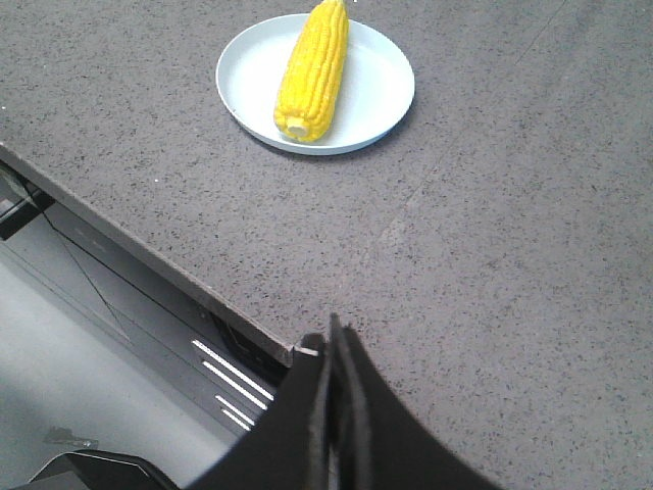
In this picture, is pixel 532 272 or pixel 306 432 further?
pixel 532 272

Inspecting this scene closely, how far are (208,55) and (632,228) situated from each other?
1.373ft

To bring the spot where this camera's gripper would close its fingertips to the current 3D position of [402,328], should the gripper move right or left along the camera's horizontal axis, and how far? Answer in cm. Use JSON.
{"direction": "right", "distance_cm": 5.4}

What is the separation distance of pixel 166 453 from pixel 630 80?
1048 mm

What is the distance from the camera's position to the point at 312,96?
418 millimetres

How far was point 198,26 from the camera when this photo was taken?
0.529 metres

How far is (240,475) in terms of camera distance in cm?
6.4

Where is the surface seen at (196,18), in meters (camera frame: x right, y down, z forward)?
(-0.134, -0.226, 0.535)

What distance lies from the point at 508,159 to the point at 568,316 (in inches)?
6.02

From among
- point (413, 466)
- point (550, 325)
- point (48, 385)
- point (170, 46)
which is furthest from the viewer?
point (48, 385)

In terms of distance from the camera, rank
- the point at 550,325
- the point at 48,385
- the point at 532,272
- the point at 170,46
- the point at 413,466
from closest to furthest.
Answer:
the point at 413,466 < the point at 550,325 < the point at 532,272 < the point at 170,46 < the point at 48,385

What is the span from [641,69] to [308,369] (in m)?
0.597

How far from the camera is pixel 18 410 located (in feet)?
3.570

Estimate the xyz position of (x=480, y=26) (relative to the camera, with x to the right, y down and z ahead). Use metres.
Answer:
(0.175, -0.231, 0.565)

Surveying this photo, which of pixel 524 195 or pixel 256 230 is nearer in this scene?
pixel 256 230

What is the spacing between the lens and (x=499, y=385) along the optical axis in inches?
13.46

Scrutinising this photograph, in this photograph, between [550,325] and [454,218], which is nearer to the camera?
[550,325]

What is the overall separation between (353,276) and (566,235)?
7.19 inches

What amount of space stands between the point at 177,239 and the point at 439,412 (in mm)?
226

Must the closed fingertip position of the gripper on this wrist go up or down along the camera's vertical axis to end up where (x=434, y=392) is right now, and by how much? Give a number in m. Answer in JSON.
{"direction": "down", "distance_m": 0.074}

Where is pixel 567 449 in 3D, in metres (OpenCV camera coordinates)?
(0.155, 0.138, 0.322)

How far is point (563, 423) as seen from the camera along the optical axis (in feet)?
1.086

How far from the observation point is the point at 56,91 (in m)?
0.462

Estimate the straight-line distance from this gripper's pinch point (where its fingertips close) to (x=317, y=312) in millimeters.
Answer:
246

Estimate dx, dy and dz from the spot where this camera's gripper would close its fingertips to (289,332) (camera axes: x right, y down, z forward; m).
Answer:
(-0.027, 0.037, 0.234)

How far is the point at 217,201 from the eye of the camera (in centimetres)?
40.8

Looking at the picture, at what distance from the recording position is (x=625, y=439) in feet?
1.076
